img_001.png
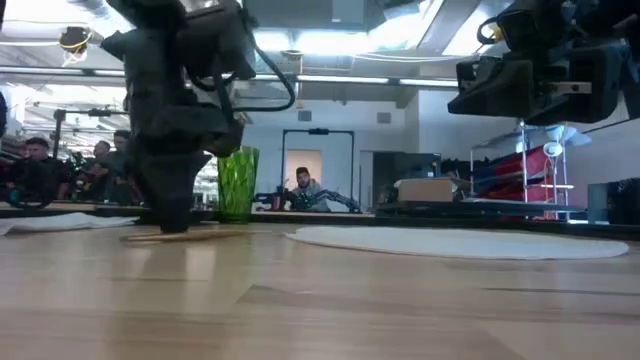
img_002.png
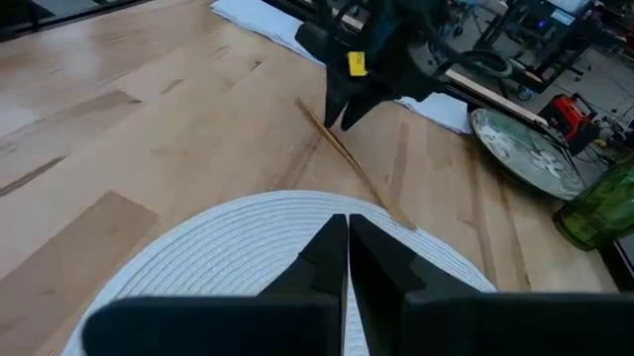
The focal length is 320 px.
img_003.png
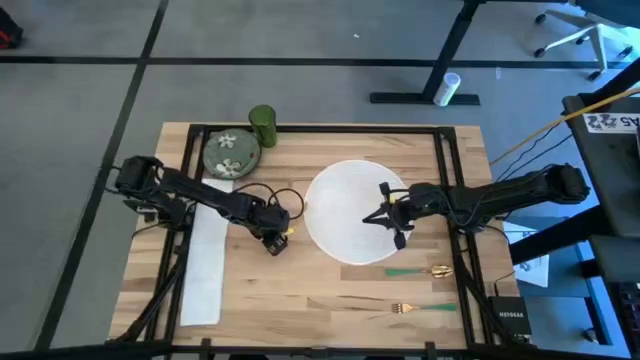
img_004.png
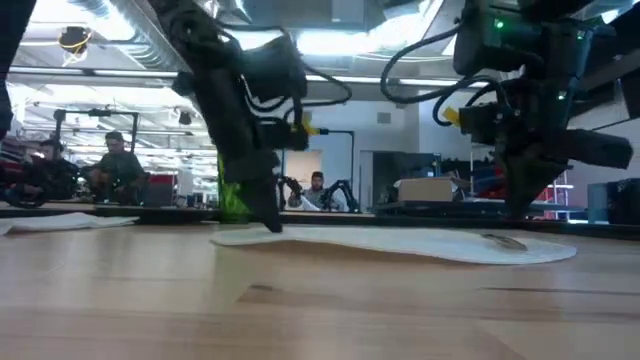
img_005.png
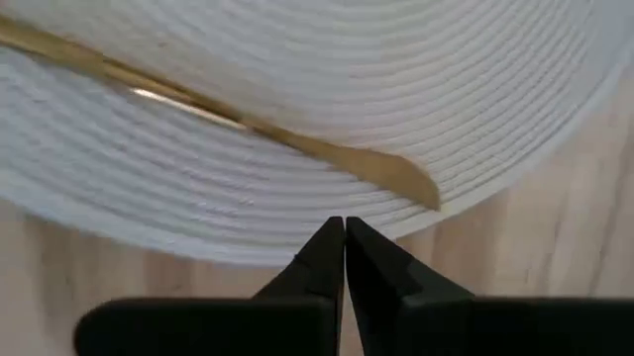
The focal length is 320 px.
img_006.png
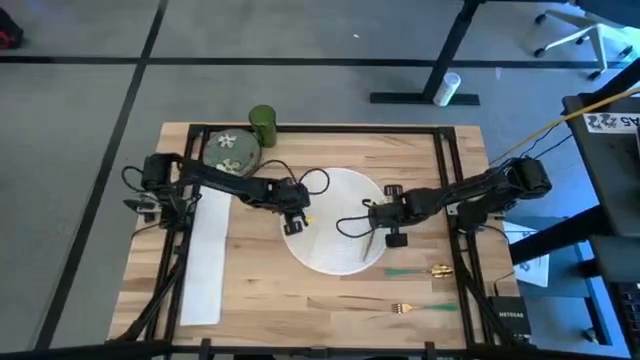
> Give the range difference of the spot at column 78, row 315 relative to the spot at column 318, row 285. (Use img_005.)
approx. 58 mm
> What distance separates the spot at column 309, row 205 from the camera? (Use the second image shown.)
approx. 301 mm
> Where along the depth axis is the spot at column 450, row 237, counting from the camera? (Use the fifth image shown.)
approx. 161 mm
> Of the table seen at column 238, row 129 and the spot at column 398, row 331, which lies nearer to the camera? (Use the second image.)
the spot at column 398, row 331
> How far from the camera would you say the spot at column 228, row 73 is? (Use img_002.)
approx. 404 mm
